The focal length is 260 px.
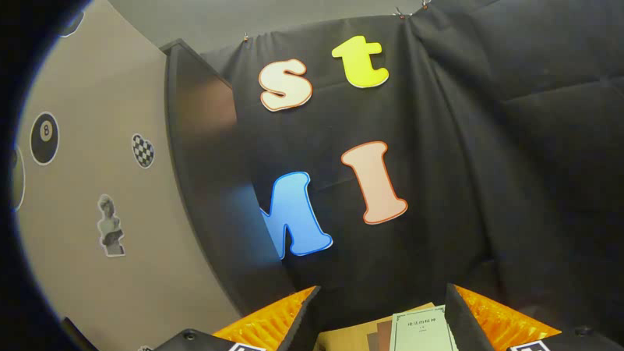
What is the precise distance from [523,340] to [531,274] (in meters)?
0.76

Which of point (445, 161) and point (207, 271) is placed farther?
point (445, 161)

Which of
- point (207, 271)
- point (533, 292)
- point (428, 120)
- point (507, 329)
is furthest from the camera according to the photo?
point (428, 120)

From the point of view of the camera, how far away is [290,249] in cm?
83.7

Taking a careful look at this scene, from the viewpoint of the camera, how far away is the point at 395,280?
807mm

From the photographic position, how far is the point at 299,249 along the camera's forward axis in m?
0.83

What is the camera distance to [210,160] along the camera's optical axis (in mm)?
441

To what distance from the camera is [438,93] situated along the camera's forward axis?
2.502 feet

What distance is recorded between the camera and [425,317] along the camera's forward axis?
0.52 metres

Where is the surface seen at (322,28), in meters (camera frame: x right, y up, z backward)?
(-0.008, 0.730, -0.928)

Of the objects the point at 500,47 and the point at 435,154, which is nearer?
the point at 500,47

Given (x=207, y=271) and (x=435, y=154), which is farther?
(x=435, y=154)

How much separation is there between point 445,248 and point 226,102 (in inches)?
34.86

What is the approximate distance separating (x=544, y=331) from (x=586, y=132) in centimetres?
59.6

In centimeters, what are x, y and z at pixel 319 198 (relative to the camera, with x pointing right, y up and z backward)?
(2.3, -8.9, -85.3)

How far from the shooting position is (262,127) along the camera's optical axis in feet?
2.90

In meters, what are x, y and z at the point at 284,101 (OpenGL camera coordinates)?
(-0.114, 0.310, -0.892)

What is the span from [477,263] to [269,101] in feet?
3.38

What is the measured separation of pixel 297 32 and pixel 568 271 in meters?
1.41

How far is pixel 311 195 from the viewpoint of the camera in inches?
33.67

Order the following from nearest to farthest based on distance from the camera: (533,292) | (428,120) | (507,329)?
(507,329) < (533,292) < (428,120)

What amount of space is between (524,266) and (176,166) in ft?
3.00

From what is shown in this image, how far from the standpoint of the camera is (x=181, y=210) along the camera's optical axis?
1.081 ft
